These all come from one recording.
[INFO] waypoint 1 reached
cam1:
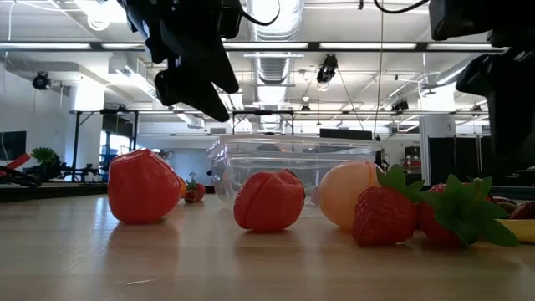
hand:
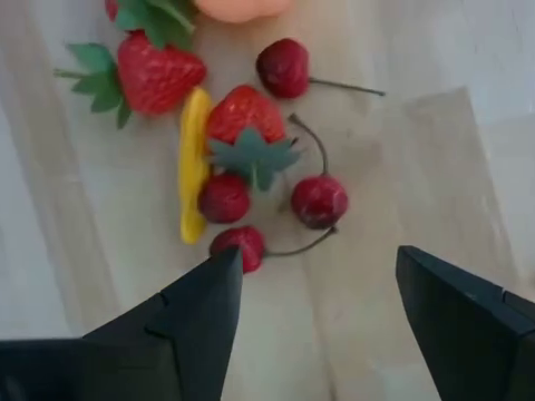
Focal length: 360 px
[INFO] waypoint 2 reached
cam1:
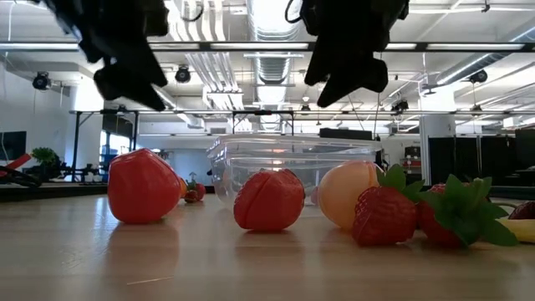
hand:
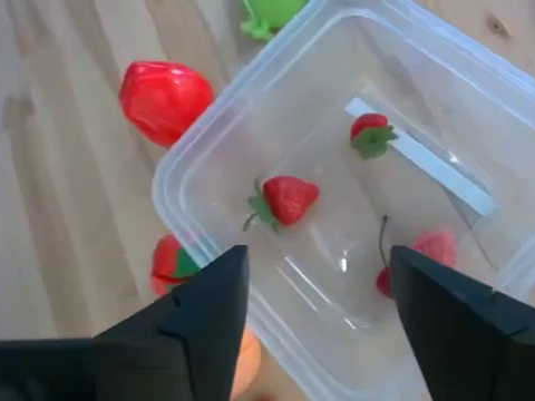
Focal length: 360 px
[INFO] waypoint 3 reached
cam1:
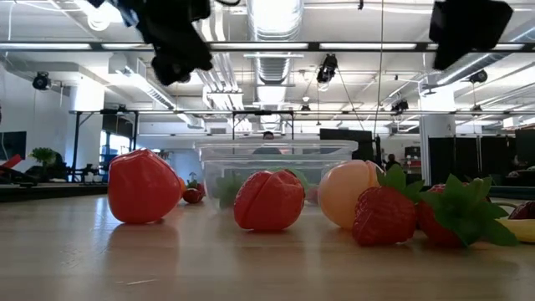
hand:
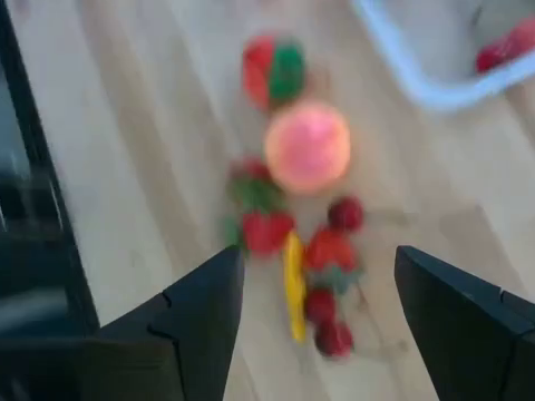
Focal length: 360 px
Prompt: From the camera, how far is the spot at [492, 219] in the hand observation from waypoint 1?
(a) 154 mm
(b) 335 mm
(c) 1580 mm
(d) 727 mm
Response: (a)

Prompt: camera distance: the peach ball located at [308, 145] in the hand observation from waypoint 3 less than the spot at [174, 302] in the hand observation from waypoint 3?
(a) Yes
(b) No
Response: (b)

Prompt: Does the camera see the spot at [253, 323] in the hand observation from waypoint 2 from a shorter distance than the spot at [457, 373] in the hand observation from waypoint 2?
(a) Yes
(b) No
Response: (b)

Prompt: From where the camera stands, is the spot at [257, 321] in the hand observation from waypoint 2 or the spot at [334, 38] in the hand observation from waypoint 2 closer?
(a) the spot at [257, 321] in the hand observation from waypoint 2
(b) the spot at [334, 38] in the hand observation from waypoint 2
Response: (a)

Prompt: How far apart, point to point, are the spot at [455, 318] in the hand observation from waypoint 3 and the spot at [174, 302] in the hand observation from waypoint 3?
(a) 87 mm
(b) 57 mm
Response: (b)

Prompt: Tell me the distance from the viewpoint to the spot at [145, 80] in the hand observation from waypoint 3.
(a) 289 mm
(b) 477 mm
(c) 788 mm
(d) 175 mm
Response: (a)

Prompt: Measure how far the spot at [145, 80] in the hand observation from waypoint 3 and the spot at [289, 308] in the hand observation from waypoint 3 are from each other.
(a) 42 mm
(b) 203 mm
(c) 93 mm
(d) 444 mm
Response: (b)

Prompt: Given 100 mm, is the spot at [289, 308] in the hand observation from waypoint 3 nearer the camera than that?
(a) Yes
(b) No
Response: (b)

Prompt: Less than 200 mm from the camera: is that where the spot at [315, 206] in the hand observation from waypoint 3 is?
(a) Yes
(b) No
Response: (b)

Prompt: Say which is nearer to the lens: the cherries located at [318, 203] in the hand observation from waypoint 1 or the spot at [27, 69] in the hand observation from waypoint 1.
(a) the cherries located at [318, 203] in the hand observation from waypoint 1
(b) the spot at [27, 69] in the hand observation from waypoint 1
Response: (a)

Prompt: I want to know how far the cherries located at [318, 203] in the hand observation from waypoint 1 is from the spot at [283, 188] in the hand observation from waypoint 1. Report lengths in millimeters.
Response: 22 mm

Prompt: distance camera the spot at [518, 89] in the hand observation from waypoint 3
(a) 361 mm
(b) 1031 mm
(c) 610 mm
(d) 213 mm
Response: (d)

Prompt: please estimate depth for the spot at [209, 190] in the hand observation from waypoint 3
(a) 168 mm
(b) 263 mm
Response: (b)

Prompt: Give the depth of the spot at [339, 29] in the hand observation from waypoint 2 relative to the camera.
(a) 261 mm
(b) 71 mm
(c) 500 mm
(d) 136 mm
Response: (a)

